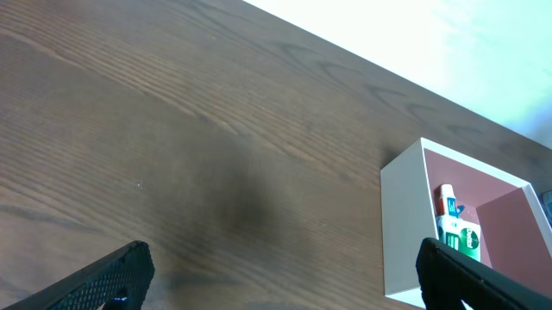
Question: What's the distance from the claw tips to the green Dettol box at (459,232)? I need it in inches. Tell me briefly.
Answer: About 14.7 inches straight-line.

